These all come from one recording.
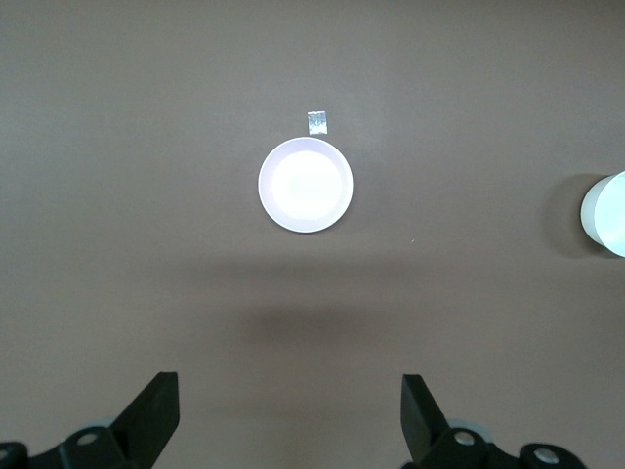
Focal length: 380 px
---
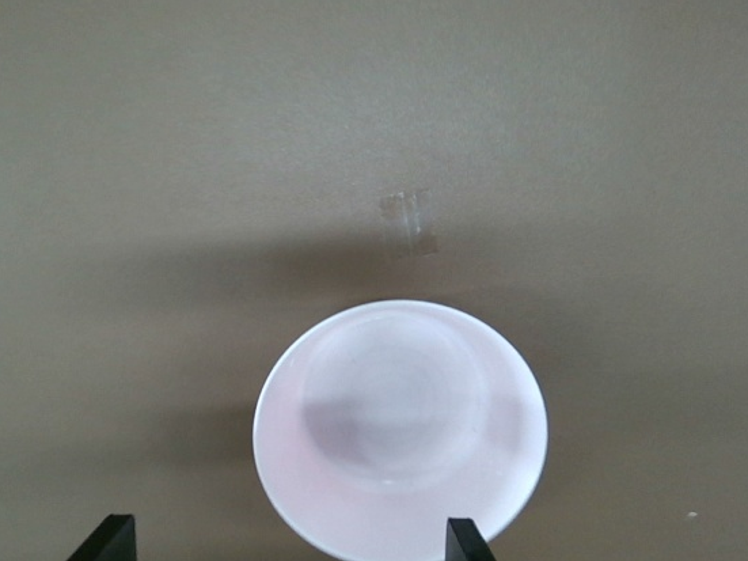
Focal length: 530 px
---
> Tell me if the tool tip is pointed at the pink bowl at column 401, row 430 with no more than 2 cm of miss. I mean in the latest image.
No.
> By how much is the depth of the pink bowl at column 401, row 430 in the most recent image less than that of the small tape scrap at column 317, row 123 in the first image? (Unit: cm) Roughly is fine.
24 cm.
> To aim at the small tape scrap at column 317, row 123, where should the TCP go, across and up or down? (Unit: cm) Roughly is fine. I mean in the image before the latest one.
1 cm to the right; 19 cm up.
